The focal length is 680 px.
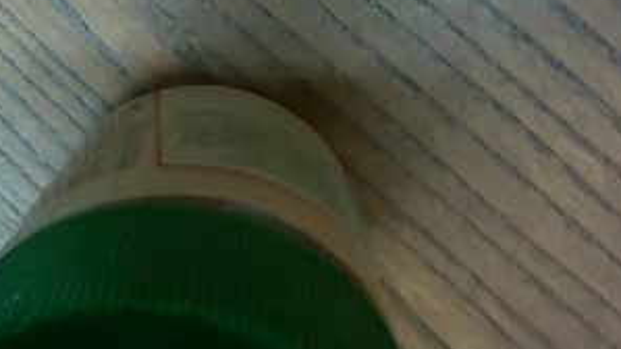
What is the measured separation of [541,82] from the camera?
15.0 centimetres

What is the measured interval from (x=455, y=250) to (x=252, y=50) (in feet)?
0.216

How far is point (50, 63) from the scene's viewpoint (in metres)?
0.140

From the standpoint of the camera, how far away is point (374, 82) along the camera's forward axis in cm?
14.7

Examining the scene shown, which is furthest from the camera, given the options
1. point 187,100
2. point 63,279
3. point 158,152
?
point 187,100

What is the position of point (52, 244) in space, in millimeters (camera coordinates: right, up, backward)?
(-31, -8, -77)

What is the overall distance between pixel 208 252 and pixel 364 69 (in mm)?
81

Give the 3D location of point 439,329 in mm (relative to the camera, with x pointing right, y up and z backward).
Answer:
(30, -37, -172)

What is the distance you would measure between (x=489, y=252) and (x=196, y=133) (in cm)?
8.5

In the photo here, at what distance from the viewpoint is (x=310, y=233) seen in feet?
0.300

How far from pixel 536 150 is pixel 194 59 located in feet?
0.249

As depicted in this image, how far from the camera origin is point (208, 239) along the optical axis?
7.7 cm

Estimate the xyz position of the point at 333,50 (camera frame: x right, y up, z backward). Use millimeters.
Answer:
(4, 26, -144)

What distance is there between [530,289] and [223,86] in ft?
0.282

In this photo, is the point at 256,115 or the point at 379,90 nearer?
the point at 256,115

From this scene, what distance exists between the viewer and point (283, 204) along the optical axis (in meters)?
0.094

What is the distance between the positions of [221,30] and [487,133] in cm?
6.1

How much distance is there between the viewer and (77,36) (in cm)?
13.8

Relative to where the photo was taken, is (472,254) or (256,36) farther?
(472,254)

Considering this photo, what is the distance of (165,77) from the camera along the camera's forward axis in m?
0.143

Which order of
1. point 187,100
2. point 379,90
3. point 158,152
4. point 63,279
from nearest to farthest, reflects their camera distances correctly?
point 63,279
point 158,152
point 187,100
point 379,90

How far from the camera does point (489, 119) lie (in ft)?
0.500

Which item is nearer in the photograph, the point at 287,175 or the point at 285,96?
the point at 287,175
